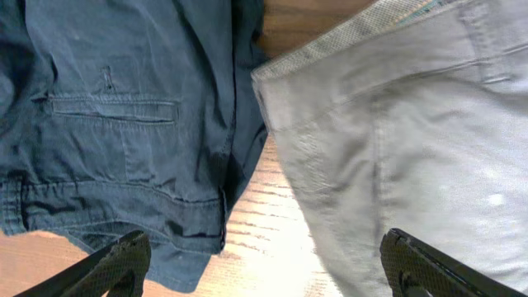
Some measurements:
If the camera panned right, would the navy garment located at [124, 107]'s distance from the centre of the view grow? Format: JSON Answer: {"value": "yes"}
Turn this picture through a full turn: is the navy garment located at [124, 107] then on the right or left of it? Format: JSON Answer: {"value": "left"}
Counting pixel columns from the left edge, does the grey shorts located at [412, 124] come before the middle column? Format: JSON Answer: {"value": "no"}
